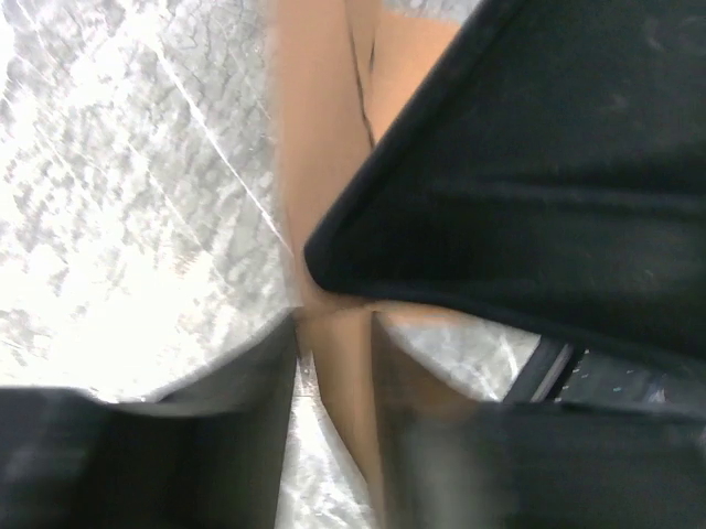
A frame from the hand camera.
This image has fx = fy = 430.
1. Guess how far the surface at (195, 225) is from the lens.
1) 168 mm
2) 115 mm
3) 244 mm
3
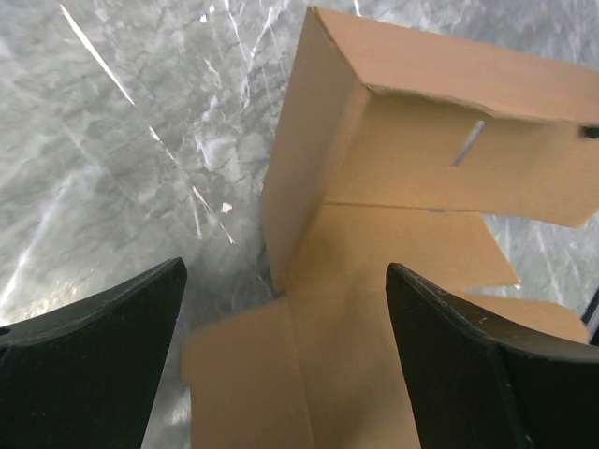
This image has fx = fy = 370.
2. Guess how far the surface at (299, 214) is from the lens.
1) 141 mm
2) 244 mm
1
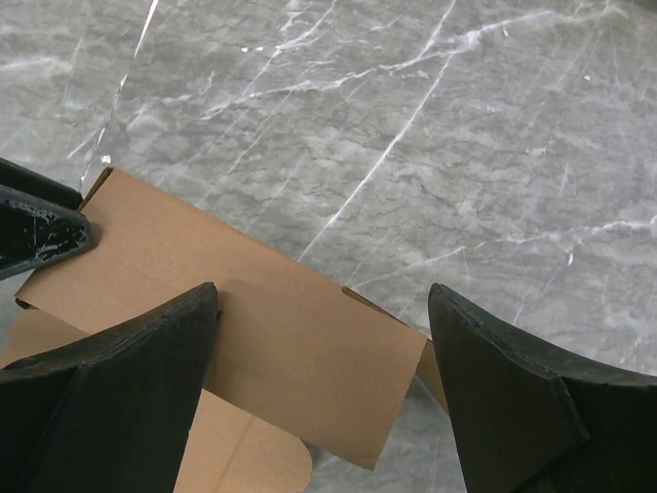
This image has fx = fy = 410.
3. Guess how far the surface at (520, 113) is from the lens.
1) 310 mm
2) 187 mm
1
